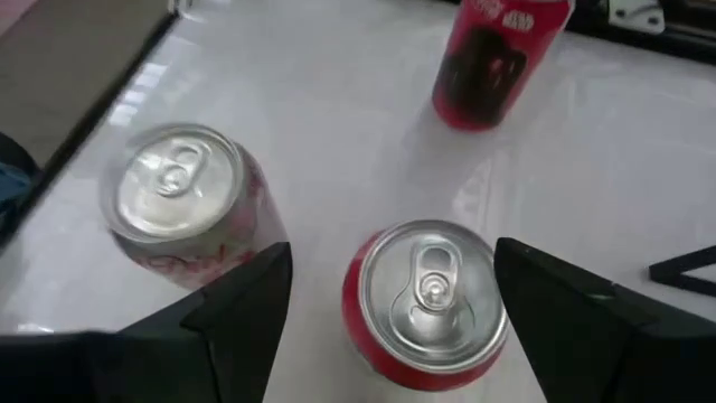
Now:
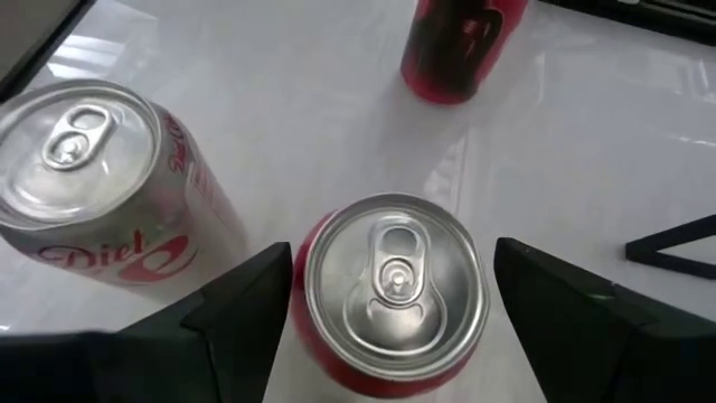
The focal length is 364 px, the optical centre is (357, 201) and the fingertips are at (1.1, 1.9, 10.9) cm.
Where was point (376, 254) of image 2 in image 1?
[417, 269]
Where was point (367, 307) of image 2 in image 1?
[409, 312]
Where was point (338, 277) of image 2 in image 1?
[385, 286]
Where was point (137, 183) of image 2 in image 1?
[223, 208]
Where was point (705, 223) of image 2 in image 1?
out of view
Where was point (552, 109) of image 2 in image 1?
[575, 133]
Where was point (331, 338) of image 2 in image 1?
[381, 338]
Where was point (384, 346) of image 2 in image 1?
[423, 345]
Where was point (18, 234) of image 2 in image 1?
[133, 245]
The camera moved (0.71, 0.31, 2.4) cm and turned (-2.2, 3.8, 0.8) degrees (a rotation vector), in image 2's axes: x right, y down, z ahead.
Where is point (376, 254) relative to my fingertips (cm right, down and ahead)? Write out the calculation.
In image 1: (417, 269)
Lens distortion: small
With the camera's turn undone = (417, 269) rotated by (2.2, -3.8, -0.8) degrees = (393, 253)
Shift in x = 393 − 376 = 17 px
Pixels from centre = 393 − 357 = 36 px
Depth = (focal length × move right − pixels from centre × move ahead) / shift = (364 × 0.71 − 36 × 2.4) / 17 = (258.44 − 86.4) / 17 = 172.04 / 17 = 10.1 cm
Right of the camera = (x − centre x) × depth / focal length = (376 − 357) × 10.1 / 364 = 0.5 cm
Down from the camera = (y − centre y) × depth / focal length = (254 − 201) × 10.1 / 364 = 1.5 cm
Offset = (right, down, depth) − fingertips = (0.5, 1.5, 10.1) − (1.1, 1.9, 10.9) = (-0.6, -0.4, -0.8) cm
Would closing now pinch that exact spot? yes
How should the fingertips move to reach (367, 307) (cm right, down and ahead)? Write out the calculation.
In image 1: (409, 312)
Lens distortion: small
With the camera's turn undone = (409, 312) rotated by (2.2, -3.8, -0.8) degrees = (386, 296)
Shift in x = 386 − 367 = 19 px
Pixels from centre = 386 − 357 = 29 px
Depth = (focal length × move right − pixels from centre × move ahead) / shift = (364 × 0.71 − 29 × 2.4) / 19 = (258.44 − 69.6) / 19 = 188.84 / 19 = 9.9 cm
Right of the camera = (x − centre x) × depth / focal length = (367 − 357) × 9.9 / 364 = 0.3 cm
Down from the camera = (y − centre y) × depth / focal length = (307 − 201) × 9.9 / 364 = 2.9 cm
Offset = (right, down, depth) − fingertips = (0.3, 2.9, 9.9) − (1.1, 1.9, 10.9) = (-0.8, 1.0, -1.0) cm
Would closing now pinch that exact spot? yes
